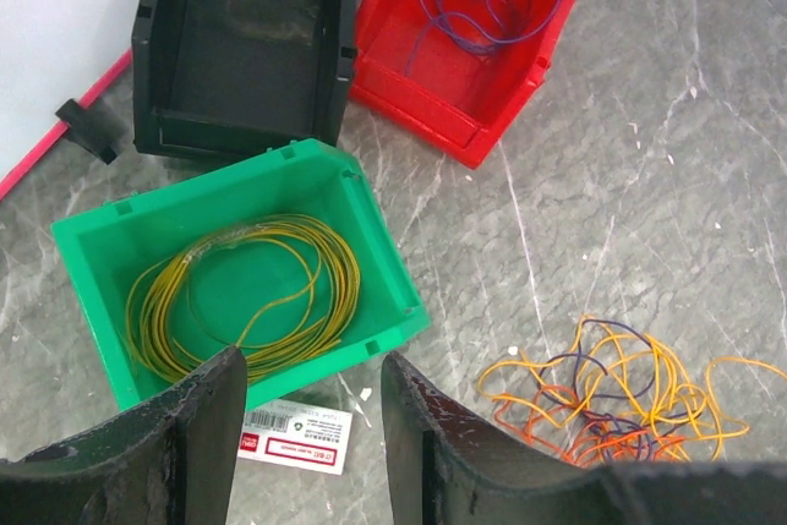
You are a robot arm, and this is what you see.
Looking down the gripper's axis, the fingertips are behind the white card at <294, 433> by 5.5cm.
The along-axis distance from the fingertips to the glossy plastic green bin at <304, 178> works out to 17.0cm.
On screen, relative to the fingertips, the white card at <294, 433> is lower.
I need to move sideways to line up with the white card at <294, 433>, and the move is 1.8cm left.
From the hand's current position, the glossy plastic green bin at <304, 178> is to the left.
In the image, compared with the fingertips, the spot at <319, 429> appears lower.
